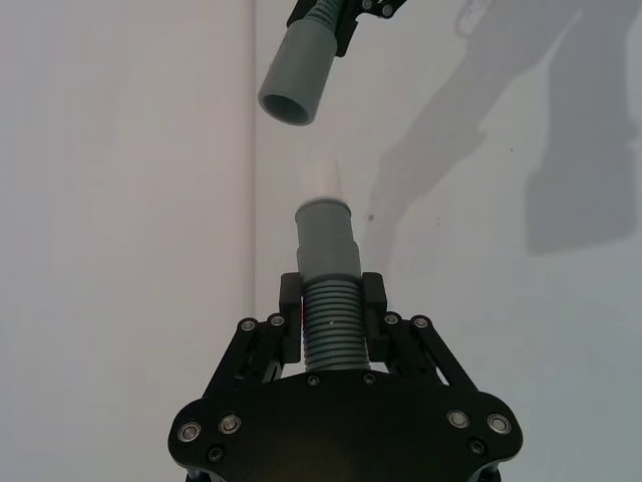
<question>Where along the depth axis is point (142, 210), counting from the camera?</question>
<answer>Depth: 41.3 cm.</answer>
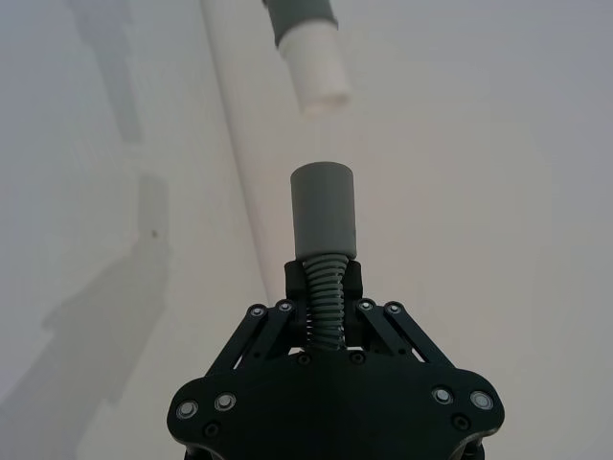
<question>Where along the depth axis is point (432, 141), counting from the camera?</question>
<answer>Depth: 41.5 cm.</answer>
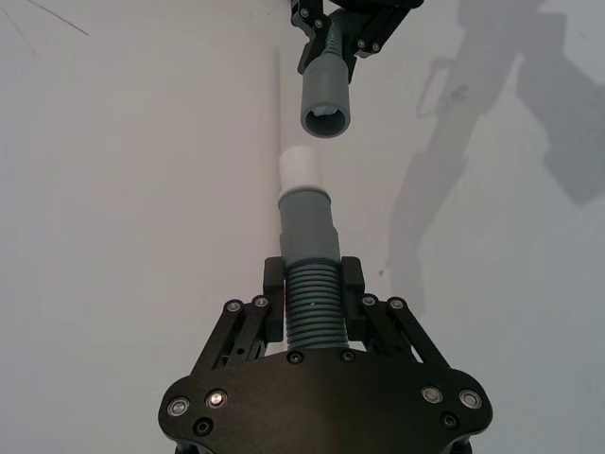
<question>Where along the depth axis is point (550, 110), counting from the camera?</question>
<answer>Depth: 29.7 cm.</answer>
